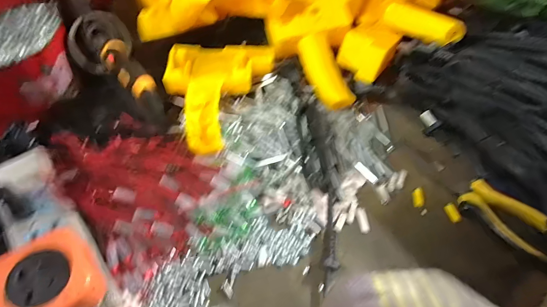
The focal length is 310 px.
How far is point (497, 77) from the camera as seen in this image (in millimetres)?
343

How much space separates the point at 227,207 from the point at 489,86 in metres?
0.311

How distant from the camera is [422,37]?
0.408 metres

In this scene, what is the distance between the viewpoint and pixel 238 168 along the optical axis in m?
0.310

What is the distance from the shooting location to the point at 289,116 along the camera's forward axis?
370mm

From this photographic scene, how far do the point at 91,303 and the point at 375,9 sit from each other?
0.466m

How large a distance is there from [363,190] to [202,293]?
0.644 ft

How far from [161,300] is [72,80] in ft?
0.919

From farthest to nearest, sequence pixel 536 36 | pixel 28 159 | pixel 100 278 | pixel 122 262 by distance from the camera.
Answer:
pixel 536 36 > pixel 28 159 > pixel 122 262 > pixel 100 278

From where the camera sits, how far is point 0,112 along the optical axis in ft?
1.079

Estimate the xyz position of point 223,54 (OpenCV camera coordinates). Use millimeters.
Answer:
(-64, -126, 394)

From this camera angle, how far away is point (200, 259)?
0.287 metres

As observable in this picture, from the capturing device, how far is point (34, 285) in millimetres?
207

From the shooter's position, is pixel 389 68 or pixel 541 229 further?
pixel 389 68

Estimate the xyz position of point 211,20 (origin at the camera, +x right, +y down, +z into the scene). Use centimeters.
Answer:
(-8.7, -18.6, 43.1)

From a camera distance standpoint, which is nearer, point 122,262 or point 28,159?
point 122,262

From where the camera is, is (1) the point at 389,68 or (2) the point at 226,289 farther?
(1) the point at 389,68

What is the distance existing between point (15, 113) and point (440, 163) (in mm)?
484

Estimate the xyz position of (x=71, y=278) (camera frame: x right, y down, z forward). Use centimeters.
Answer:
(-13.9, 8.6, 20.9)

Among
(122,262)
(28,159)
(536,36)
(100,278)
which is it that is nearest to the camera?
(100,278)

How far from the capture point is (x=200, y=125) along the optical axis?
1.063 ft

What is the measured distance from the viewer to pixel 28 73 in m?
0.323

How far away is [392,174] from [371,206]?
49 millimetres
